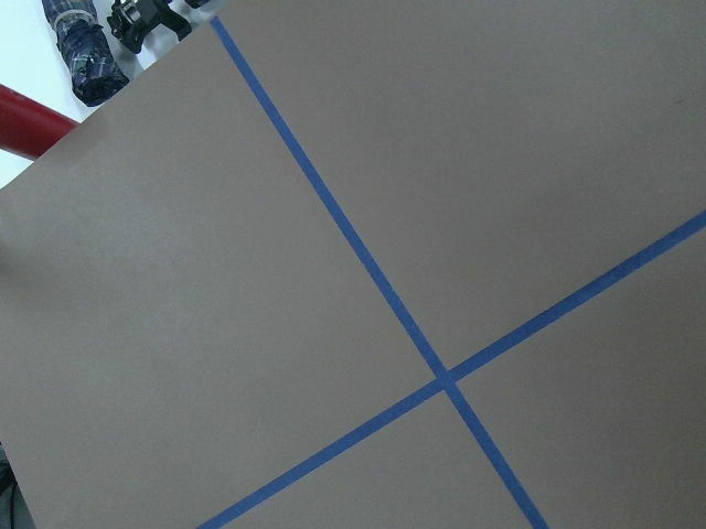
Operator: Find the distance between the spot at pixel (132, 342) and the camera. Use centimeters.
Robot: 47.3 cm.
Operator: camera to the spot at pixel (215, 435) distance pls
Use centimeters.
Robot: 44.1 cm.
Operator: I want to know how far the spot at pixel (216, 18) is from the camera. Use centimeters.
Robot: 48.5 cm.
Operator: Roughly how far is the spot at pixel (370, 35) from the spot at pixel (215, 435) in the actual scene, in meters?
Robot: 0.370 m.
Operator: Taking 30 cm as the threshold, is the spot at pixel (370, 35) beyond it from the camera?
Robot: Yes.
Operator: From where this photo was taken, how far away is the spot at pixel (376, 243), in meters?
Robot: 0.423 m.
